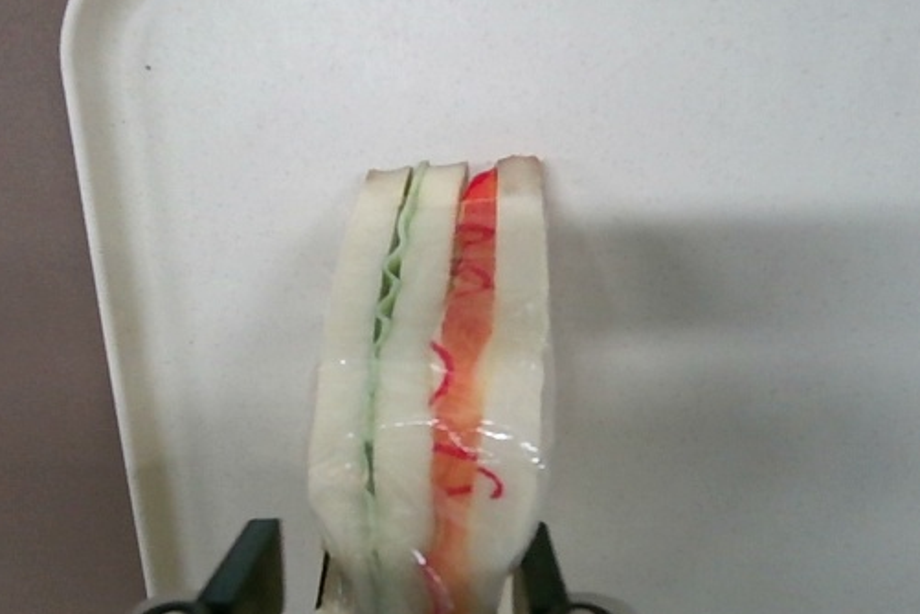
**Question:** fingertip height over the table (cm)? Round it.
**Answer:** 5cm

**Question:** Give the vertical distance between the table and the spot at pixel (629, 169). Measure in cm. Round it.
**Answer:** 0cm

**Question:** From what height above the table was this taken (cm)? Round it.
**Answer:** 20cm

